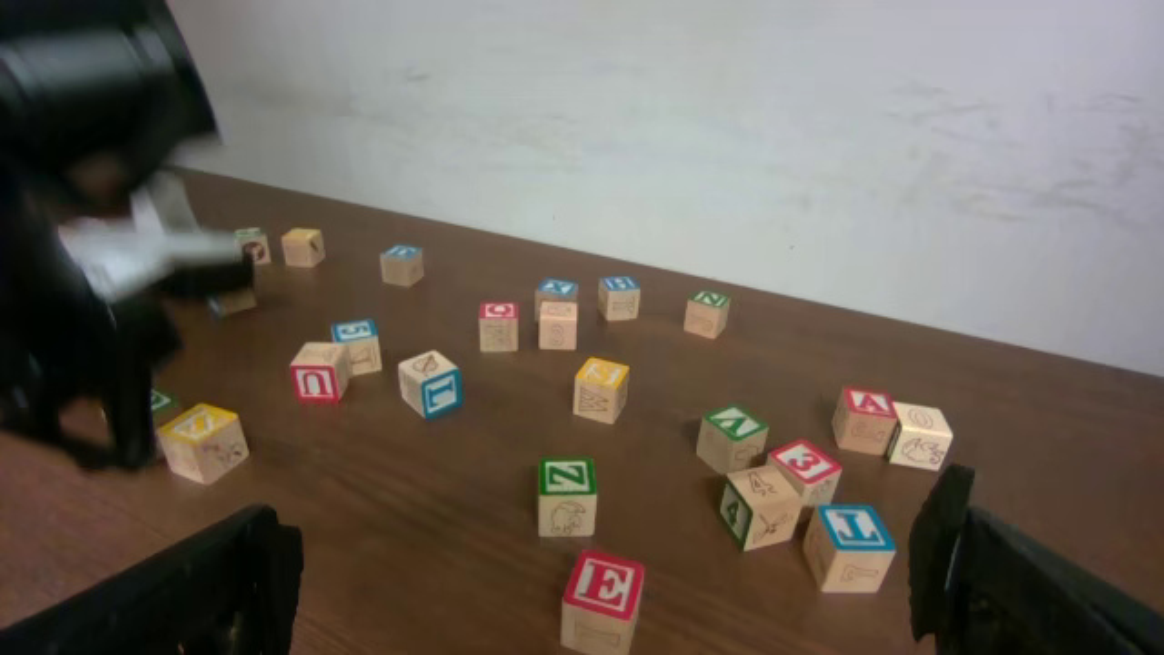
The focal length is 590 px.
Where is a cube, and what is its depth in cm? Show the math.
Location: (850, 548)
Edges: (804, 548), (893, 548)
Apparent span = 893 − 804 = 89 px
Physical span ≈ 4.2 cm
Distance from the camera = focal length × physical span ÷ apparent span = 590 × 4.2 ÷ 89 = 27.8 cm
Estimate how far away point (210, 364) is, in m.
0.449
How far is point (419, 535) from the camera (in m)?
0.316
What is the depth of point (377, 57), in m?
0.700
